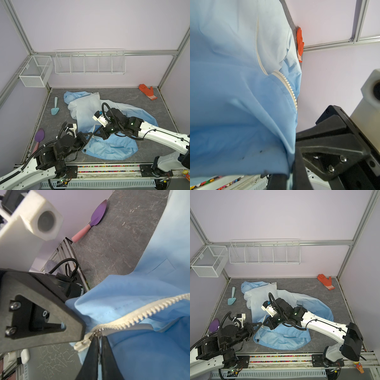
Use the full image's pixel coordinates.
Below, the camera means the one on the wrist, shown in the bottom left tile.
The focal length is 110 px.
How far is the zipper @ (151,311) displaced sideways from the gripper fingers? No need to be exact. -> Looks like 4 cm right.
